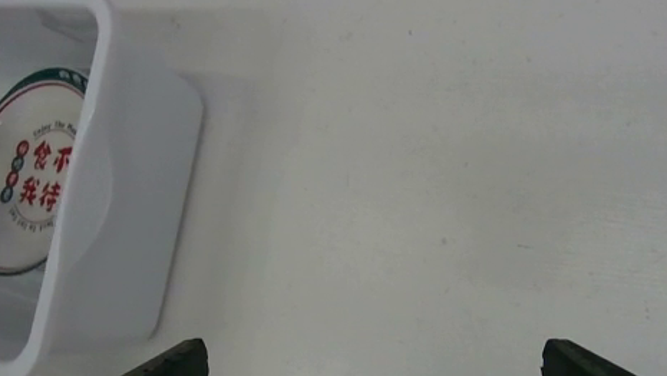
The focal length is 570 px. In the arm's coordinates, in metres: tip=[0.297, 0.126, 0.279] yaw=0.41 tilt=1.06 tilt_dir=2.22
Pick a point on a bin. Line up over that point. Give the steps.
Bin: at (126, 177)
Where the gripper would land: (532, 358)
Error right in the picture ~ -0.300 m
Error up in the picture ~ 0.151 m
Picture right, in the arm's axes = (cos(yaw), sin(yaw)) = (cos(0.41), sin(0.41)) = (0.917, 0.399)
Picture up, in the arm's axes = (-sin(yaw), cos(yaw)) = (-0.399, 0.917)
Move = error right * picture right + error up * picture up = -0.300 * (0.917, 0.399) + 0.151 * (-0.399, 0.917) = (-0.335, 0.019) m
Target = tip + move = (0.297, 0.126) + (-0.335, 0.019) = (-0.038, 0.145) m
Distance to move = sqrt((-0.335)**2 + 0.019**2) = 0.336 m
Lined up before the move (within 0.02 m)? 0.336 >= 0.02, so no
